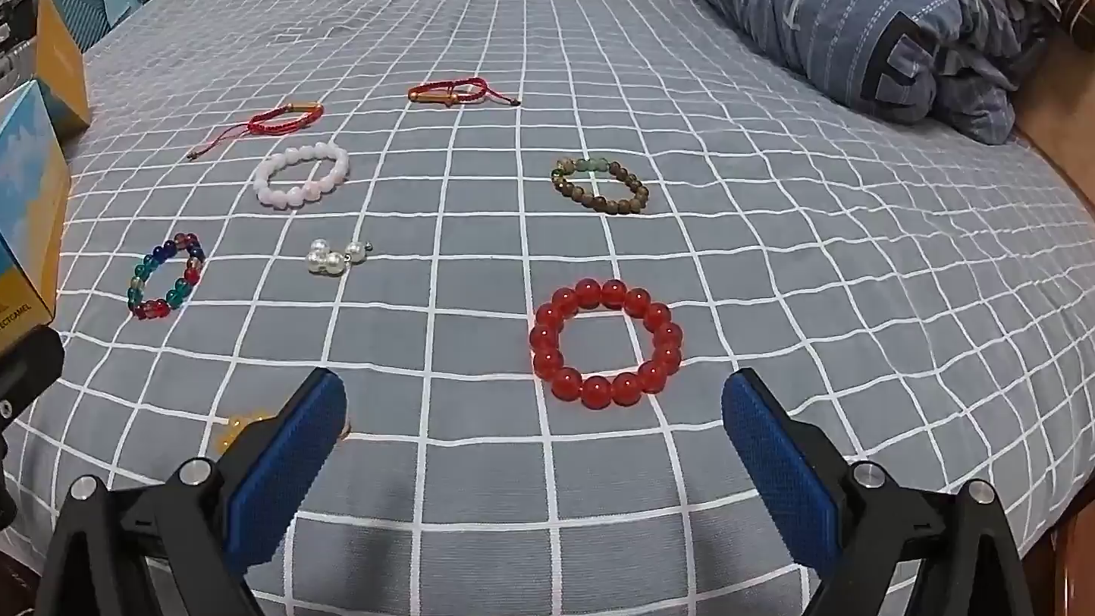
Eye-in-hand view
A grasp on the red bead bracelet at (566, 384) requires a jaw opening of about 0.072 m.
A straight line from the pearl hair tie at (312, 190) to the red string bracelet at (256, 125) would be 0.140 m long.
